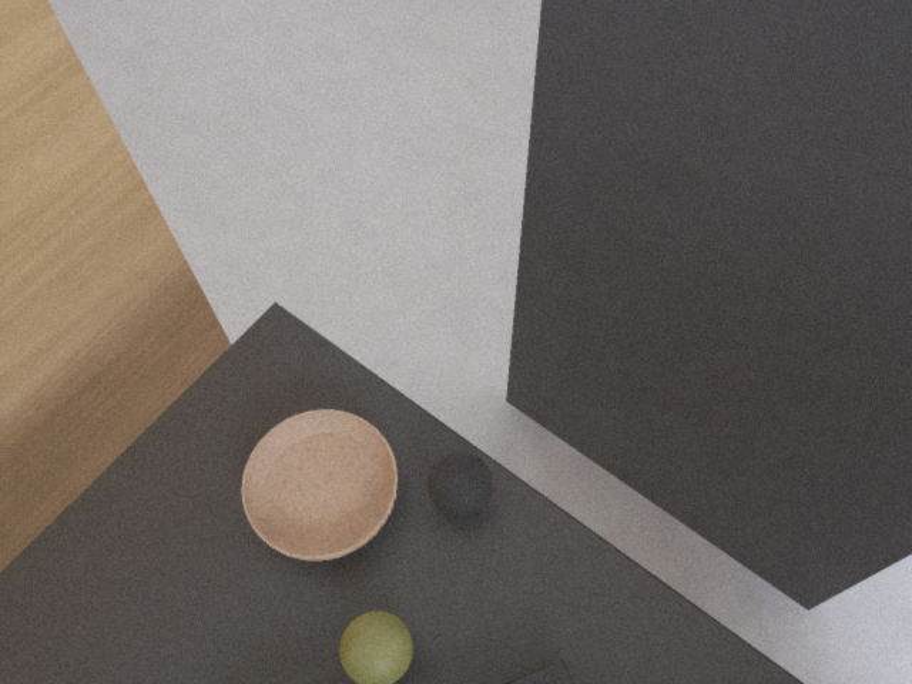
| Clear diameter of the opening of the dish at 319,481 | 4 in |
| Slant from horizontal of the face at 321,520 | 0 deg |
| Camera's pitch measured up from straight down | 28 deg |
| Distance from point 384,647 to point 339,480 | 4 in |
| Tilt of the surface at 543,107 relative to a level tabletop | 90 deg |
